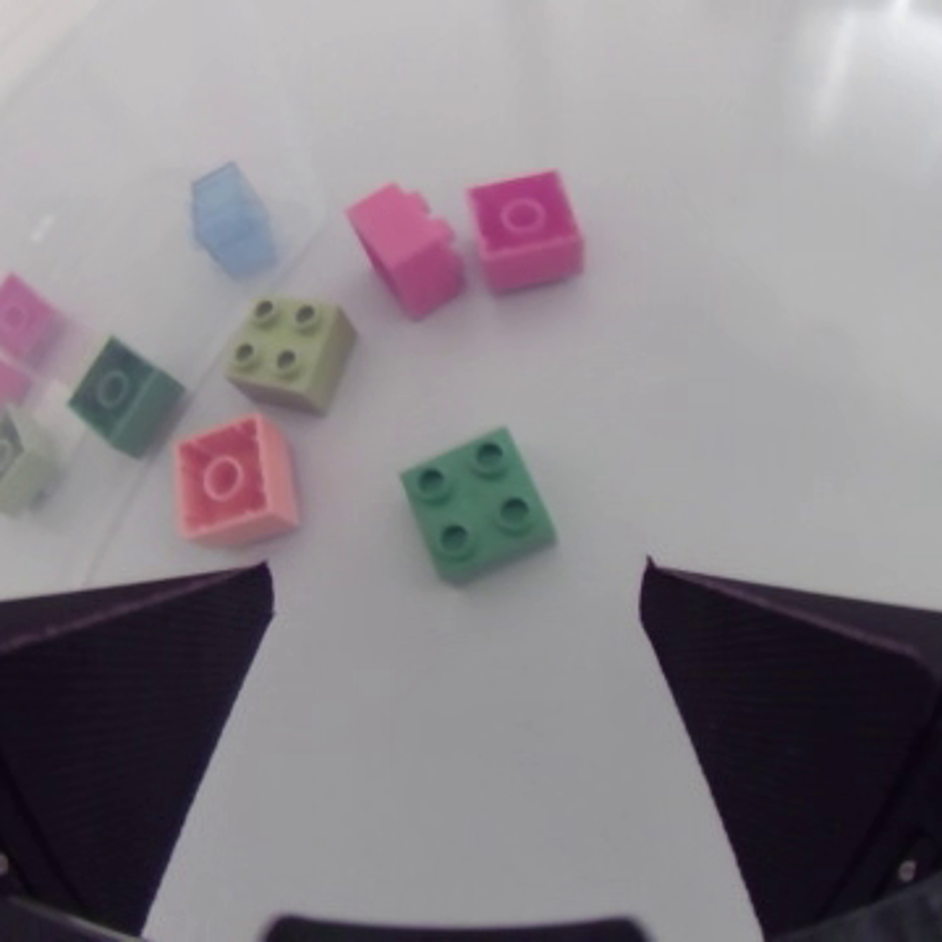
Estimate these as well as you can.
Q: More than 2cm wide: is that true of the green square plastic duplo brick?
A: yes
Q: Need depth of the white tabletop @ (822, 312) from the camera. Report lengths in cm.
A: 16.8cm
Q: The white tabletop and the green square plastic duplo brick @ (480, 503): distance in cm?
A: 13.1cm
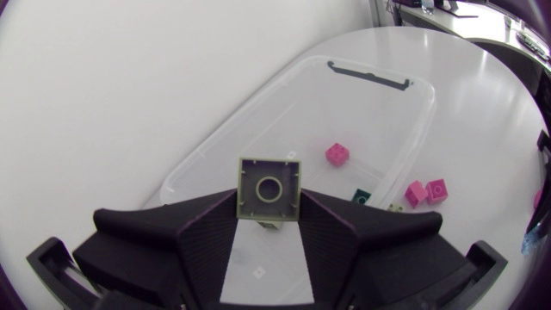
Q: More than 9cm wide: is that true of the pink brick?
A: no
Q: Need depth of the container from the camera. Report lengths in cm.
A: 20.5cm
Q: The container @ (379, 78) and the pink brick @ (337, 153): distance in cm?
A: 15.7cm
